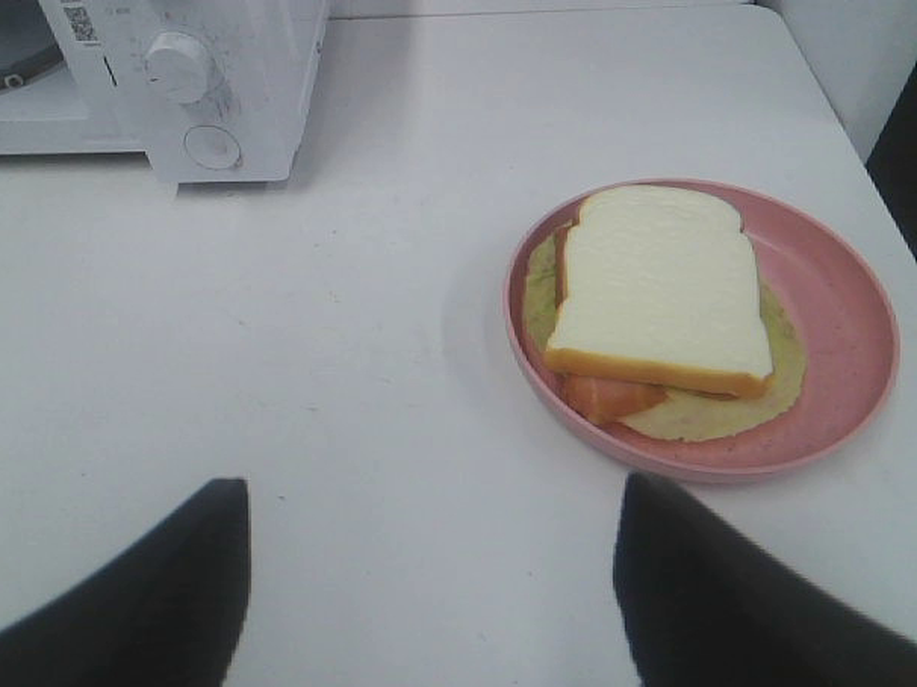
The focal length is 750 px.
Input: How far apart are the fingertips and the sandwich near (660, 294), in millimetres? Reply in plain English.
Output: Measured from the fingertips, the sandwich near (660, 294) is 303 mm away.
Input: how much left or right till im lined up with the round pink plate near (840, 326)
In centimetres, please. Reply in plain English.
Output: Seen from the wrist camera, the round pink plate near (840, 326) is offset from the fingertips by 23.5 cm to the right.
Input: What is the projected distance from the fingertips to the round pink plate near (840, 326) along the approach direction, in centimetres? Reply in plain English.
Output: The gripper's remaining advance to be level with the round pink plate near (840, 326) is 29.7 cm.
